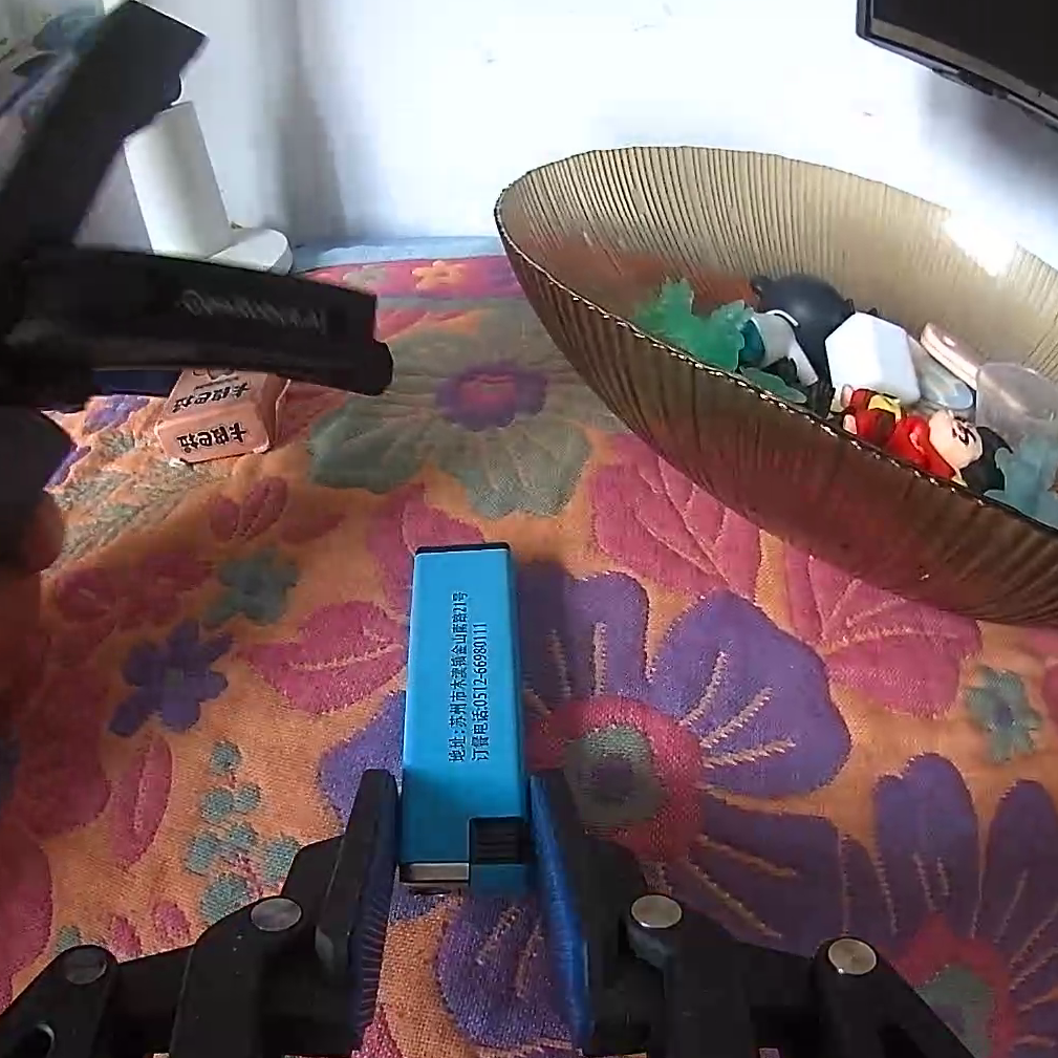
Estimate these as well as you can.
Which vertical line of a 3x3 composition grid lies closer to the small orange box located at column 223, row 413: left or right? Answer: left
Is the floral cloth located at column 817, row 754 neither right of the centre nor in the exact middle of the photo? Answer: no
